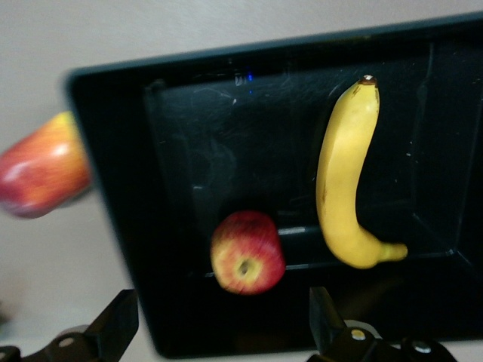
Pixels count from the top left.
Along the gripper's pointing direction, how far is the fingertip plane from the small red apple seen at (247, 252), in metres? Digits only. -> 0.087
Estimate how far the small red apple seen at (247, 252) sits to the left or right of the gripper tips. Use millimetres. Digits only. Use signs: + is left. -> -14
